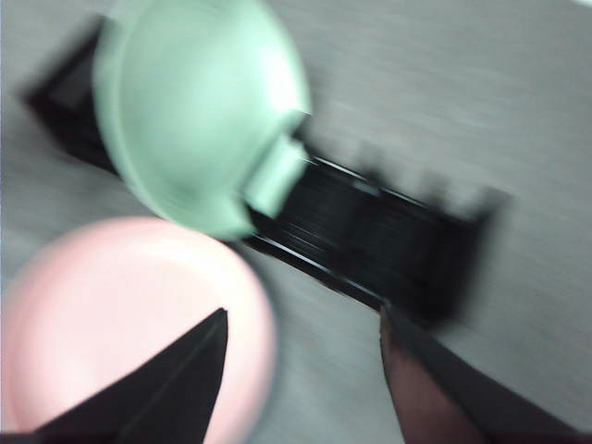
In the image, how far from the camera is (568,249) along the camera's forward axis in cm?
40.1

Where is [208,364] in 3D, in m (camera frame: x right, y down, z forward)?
(-0.023, 0.035, 0.101)

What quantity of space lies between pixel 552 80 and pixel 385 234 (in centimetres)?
30.2

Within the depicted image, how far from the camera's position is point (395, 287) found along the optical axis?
0.364 m

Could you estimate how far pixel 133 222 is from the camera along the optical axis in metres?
0.375

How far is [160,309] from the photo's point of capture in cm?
36.0

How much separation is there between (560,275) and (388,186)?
0.179m

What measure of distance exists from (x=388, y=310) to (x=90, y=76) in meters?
0.373

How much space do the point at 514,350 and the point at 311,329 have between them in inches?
6.85

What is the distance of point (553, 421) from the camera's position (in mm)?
68

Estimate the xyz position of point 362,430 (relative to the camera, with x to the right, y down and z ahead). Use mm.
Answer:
(46, 164, 327)

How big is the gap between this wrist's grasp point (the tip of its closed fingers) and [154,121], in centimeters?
24.3

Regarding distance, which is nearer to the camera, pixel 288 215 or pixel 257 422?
pixel 257 422

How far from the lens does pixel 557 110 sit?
1.564 feet

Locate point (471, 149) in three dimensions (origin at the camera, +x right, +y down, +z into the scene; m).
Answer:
(0.180, -0.077, 0.450)

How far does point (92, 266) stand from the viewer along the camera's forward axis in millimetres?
366

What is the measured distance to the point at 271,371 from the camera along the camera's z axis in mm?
345

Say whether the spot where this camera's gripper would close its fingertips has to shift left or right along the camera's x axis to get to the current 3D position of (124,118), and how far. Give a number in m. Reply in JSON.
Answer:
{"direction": "left", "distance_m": 0.121}

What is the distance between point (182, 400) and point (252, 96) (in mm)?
340

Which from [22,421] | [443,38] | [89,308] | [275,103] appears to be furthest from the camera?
[443,38]

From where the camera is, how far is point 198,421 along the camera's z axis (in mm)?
98

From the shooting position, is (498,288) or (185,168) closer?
(185,168)

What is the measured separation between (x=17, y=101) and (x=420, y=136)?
0.443 m

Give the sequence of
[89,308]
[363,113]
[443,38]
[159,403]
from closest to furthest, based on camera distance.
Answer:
[159,403] → [89,308] → [363,113] → [443,38]

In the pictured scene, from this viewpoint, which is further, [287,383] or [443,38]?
[443,38]

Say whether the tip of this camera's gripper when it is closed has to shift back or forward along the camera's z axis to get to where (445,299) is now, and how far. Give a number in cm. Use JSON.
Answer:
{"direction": "forward", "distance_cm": 21.1}

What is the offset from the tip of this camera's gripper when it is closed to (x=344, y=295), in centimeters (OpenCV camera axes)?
(3.6, 3.8, 25.2)
